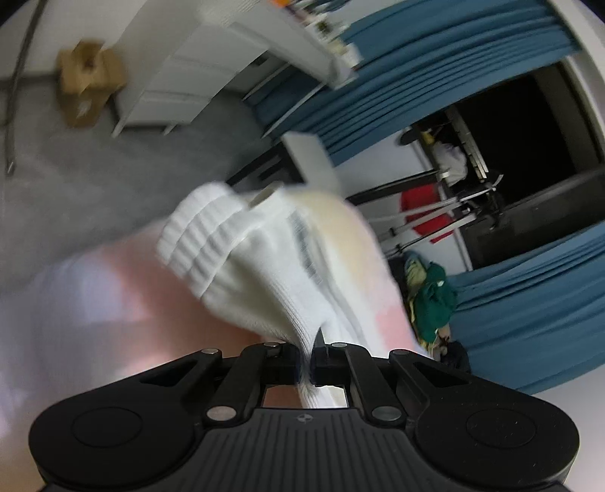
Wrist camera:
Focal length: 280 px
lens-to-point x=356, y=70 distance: 159 cm
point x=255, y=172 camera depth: 169 cm
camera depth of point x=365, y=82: 161 cm
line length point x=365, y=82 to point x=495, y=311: 185 cm
